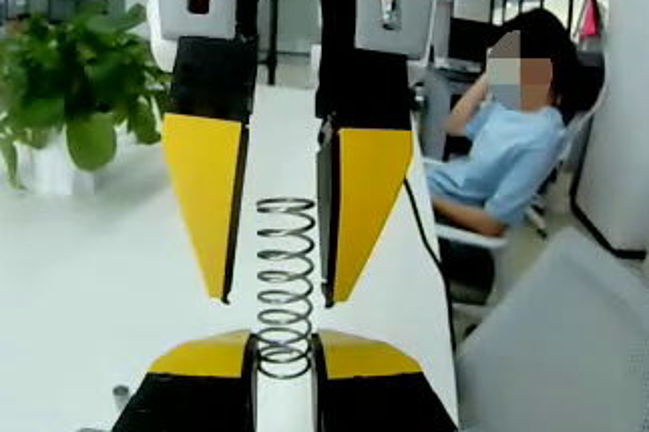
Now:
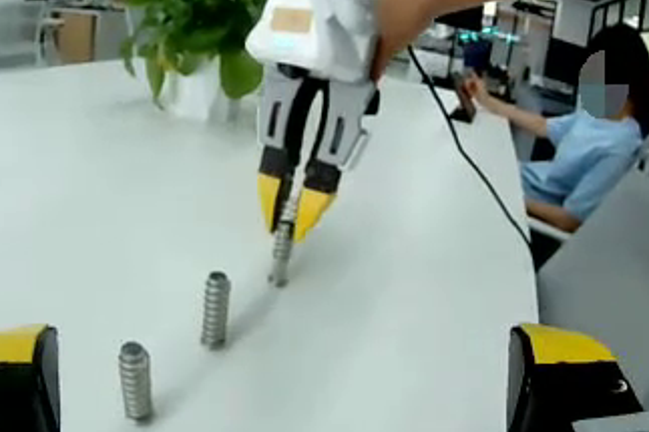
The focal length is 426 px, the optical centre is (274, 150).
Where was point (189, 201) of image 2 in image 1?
[41, 327]
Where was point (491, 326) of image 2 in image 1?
out of view
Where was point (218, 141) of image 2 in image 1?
[80, 224]
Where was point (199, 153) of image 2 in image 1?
[58, 248]
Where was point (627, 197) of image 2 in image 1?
[563, 262]
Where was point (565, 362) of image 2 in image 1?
on the gripper
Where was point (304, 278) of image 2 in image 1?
hidden
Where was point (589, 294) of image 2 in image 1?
[518, 392]
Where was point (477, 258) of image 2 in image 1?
hidden
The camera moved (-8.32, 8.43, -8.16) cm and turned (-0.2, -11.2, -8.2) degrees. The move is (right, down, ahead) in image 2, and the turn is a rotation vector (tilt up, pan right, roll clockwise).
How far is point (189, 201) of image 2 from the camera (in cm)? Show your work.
Same point in image 1: (41, 327)
Lens distortion: too large to triangulate
Depth by eye ~ 46.4 cm
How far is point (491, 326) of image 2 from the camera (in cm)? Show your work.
Same point in image 1: out of view, so can't triangulate
Depth by eye ~ 31.0 cm
